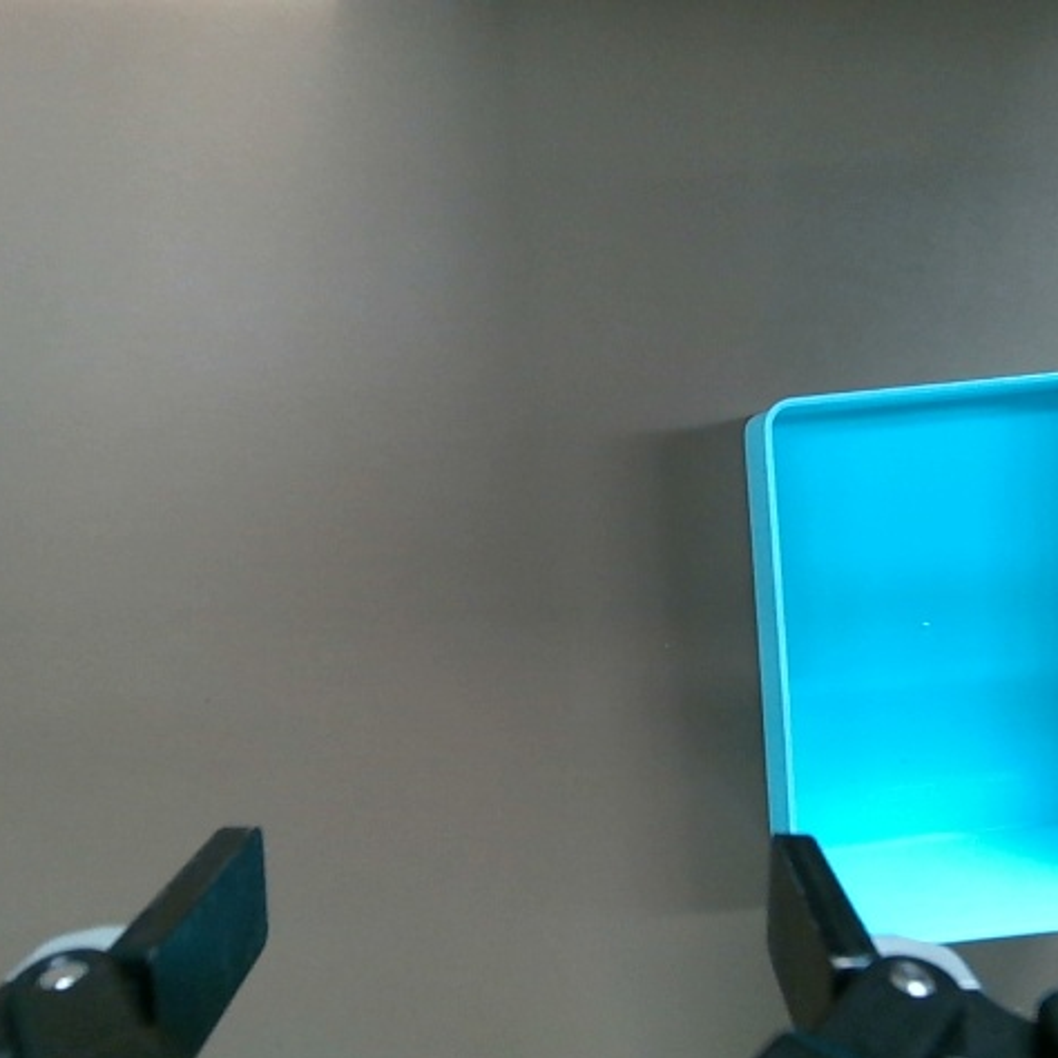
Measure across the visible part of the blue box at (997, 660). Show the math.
Real span ≈ 32.5 cm
Opposite edges: (979, 383), (1015, 933)
Apparent span = √((1015 − 979)² + (933 − 383)²) = 551 px
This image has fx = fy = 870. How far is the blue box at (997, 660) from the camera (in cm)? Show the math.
Depth = focal length × real span / apparent span = 870 × 32.5 / 551 = 51.3 cm
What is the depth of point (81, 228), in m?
0.52
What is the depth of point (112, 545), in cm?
55.1
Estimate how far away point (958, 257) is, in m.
0.53
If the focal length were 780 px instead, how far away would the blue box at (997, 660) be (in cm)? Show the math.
Depth = focal length × real span / apparent span = 780 × 32.5 / 551 = 46.0 cm
